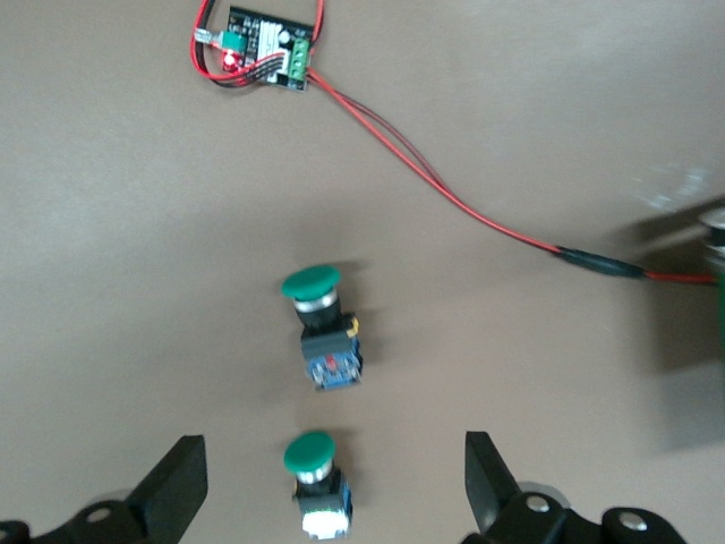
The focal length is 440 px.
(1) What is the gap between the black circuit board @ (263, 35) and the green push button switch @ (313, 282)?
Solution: Approx. 10.9 centimetres.
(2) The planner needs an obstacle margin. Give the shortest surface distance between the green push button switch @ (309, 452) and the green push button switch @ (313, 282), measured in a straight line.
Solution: Approx. 11.9 centimetres.
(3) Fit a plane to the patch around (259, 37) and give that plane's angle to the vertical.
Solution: Approx. 82 degrees.
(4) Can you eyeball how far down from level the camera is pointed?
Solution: Approx. 72 degrees.
